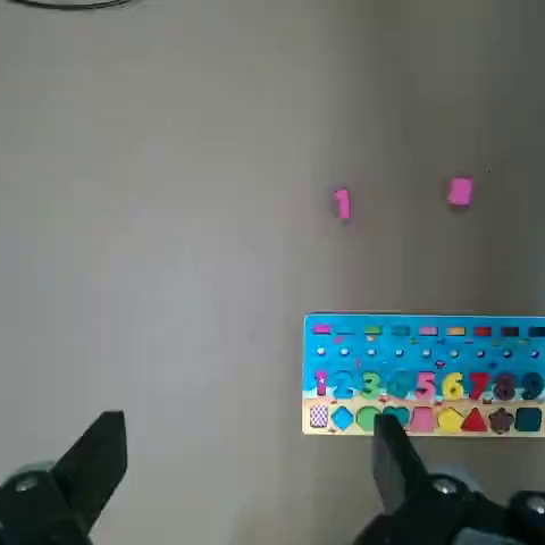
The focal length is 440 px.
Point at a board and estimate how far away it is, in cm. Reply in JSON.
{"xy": [453, 375], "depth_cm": 62.0}
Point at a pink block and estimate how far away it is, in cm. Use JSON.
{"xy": [461, 186], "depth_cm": 57.7}
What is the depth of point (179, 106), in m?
0.574
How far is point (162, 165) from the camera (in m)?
0.586
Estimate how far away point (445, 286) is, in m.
0.604
